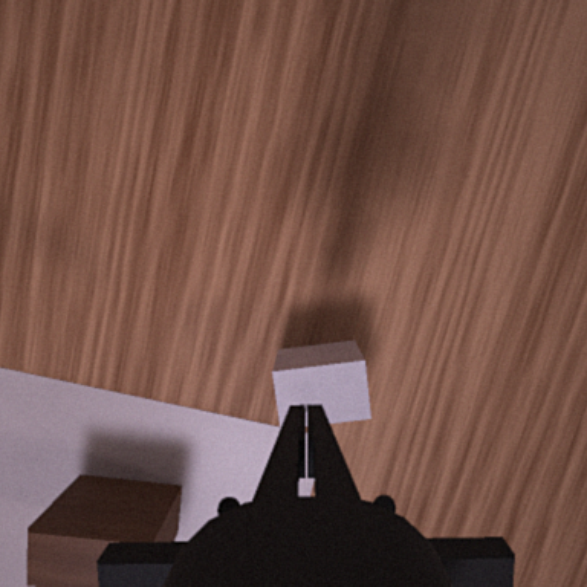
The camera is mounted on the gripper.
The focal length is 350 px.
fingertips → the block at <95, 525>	15 cm.
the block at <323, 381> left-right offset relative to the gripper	Right by 1 cm.
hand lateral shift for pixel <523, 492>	Right by 16 cm.
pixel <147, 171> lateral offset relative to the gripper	Left by 10 cm.
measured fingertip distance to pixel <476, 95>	22 cm.
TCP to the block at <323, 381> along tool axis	4 cm.
